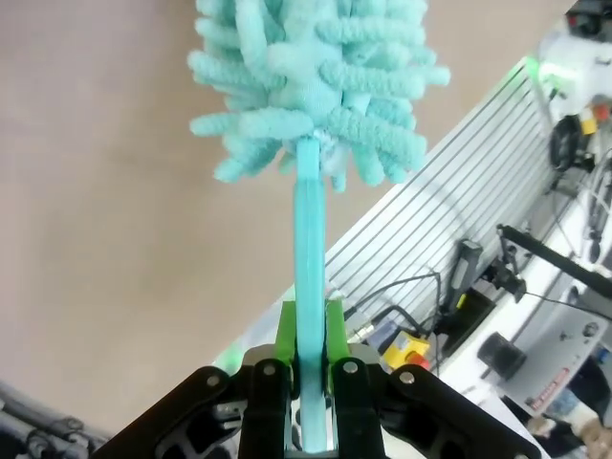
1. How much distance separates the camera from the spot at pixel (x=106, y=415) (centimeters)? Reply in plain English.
Looking through the camera, the spot at pixel (x=106, y=415) is about 32.5 cm away.
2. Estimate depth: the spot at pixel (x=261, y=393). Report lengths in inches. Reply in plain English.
In this image, the depth of the spot at pixel (x=261, y=393) is roughly 3.7 in.
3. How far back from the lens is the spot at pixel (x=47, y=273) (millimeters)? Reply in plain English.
From the viewpoint of this photo, the spot at pixel (x=47, y=273) is 237 mm away.
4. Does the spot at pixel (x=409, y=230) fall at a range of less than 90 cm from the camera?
yes
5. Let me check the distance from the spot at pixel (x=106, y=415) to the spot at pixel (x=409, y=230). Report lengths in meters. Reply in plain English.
The estimated distance from the spot at pixel (x=409, y=230) to the spot at pixel (x=106, y=415) is 0.552 m.
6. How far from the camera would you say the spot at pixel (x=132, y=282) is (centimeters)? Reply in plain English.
Along the camera's viewing axis, the spot at pixel (x=132, y=282) is 27.7 cm out.
